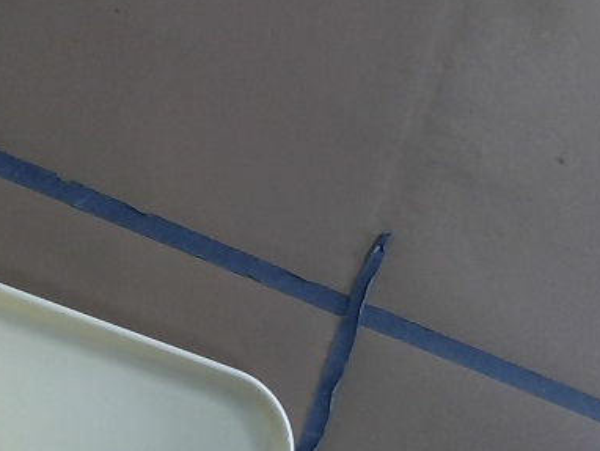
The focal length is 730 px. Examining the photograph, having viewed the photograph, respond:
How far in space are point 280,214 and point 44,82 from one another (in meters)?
0.11

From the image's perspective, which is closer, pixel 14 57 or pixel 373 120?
pixel 14 57

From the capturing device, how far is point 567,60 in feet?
1.26

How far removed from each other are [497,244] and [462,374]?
0.07 metres

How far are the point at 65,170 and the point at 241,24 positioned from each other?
0.10m

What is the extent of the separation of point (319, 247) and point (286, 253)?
16 mm

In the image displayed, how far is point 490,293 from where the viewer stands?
0.34 meters

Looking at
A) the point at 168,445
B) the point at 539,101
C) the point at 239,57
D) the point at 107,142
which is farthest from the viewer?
the point at 539,101

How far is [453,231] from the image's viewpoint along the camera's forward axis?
1.135 ft

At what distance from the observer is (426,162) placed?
34.9 centimetres

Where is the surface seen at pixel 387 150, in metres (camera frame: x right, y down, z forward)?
(0.040, -0.035, 0.344)

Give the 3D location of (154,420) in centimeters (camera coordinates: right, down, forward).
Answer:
(-5.8, 7.7, 28.5)

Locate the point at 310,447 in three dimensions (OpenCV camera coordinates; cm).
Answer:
(0.4, 9.4, 30.5)

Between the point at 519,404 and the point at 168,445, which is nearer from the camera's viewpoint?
the point at 168,445

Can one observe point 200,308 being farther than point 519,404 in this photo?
No

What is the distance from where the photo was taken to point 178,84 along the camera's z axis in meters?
0.32

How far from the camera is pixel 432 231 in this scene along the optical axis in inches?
13.49

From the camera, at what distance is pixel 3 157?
292mm

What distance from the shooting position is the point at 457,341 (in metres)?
0.34

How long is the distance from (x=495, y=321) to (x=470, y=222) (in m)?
0.05

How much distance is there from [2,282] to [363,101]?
178mm

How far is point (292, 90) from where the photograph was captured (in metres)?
0.34

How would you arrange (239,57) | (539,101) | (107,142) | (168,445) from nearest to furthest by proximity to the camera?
(168,445)
(107,142)
(239,57)
(539,101)
